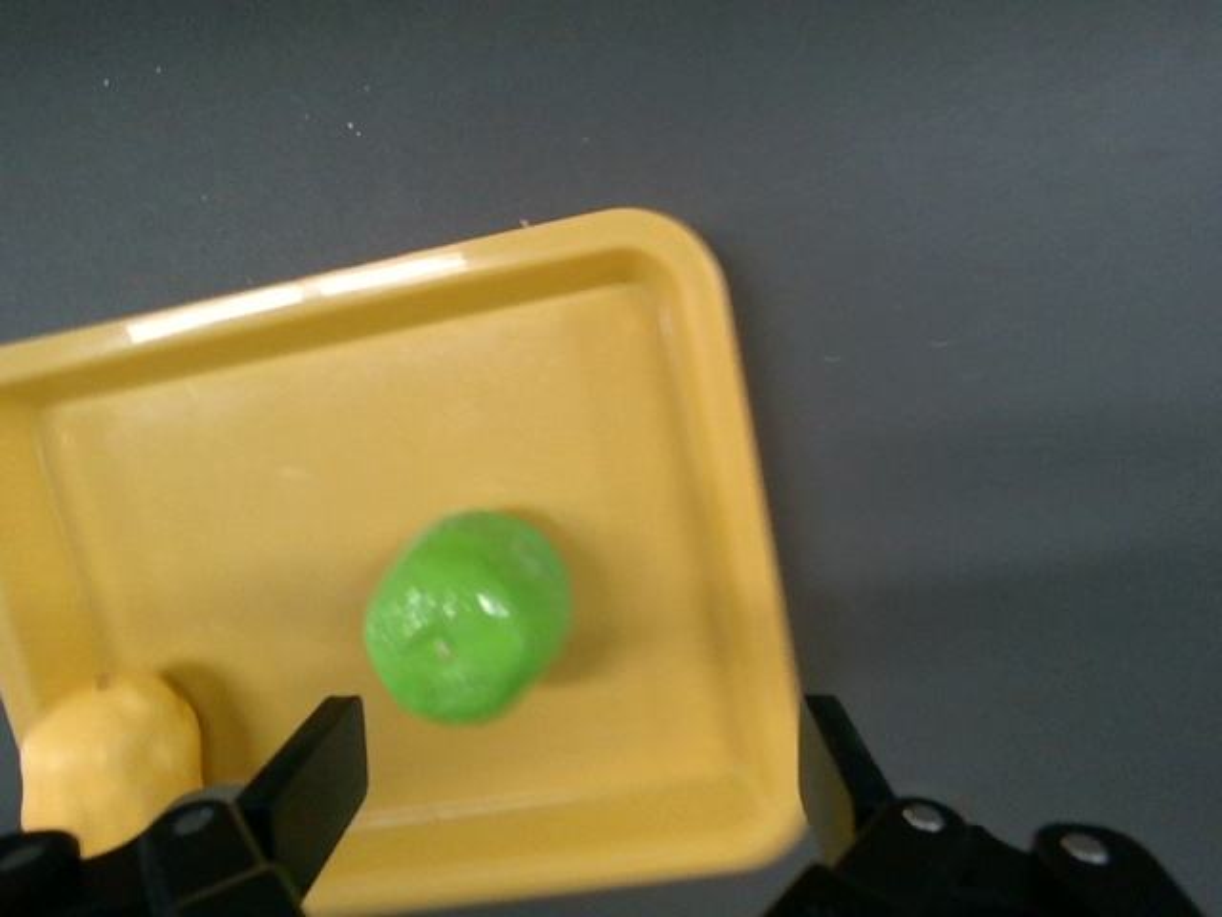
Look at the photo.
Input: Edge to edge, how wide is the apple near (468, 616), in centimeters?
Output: about 8.2 cm
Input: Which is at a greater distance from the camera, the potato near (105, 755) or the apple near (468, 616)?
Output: the potato
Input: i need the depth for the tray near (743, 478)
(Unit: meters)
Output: about 0.272 m
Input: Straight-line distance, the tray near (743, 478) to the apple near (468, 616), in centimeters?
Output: about 10.9 cm
